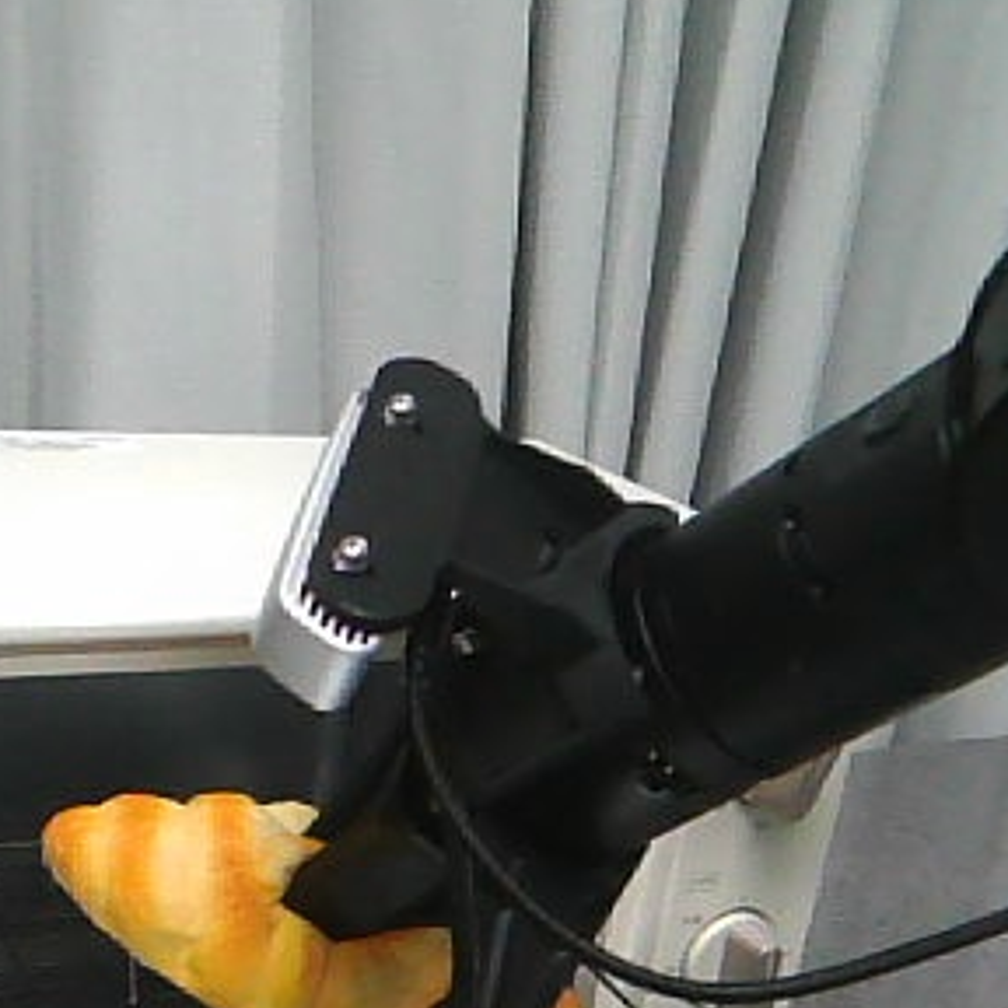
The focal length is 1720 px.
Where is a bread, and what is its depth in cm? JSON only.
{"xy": [183, 880], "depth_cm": 45.2}
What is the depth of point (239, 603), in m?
0.447
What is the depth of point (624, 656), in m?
0.355
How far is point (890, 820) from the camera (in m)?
0.900
